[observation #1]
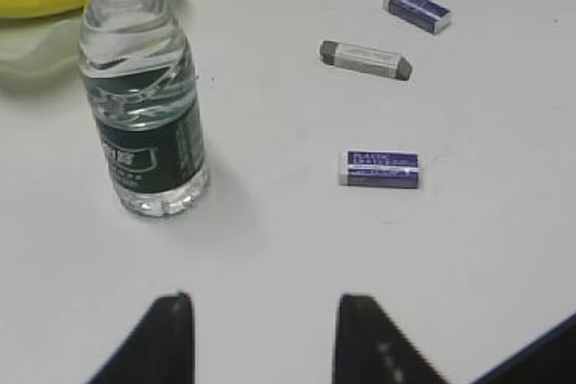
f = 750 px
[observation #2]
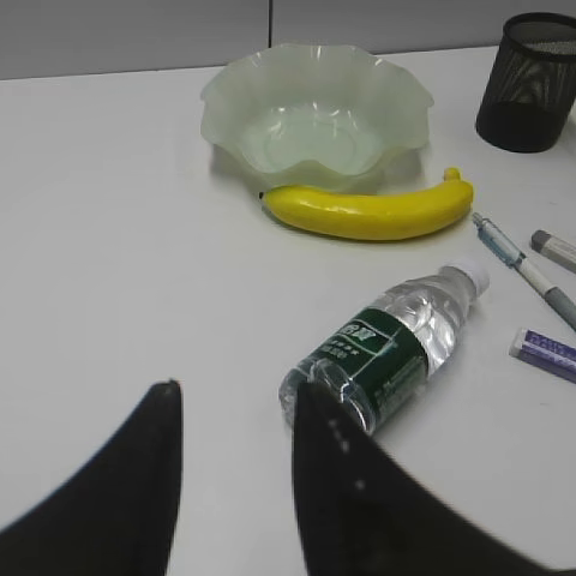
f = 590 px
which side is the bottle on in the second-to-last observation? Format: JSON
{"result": "left"}
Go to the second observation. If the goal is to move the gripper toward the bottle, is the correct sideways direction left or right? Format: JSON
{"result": "right"}
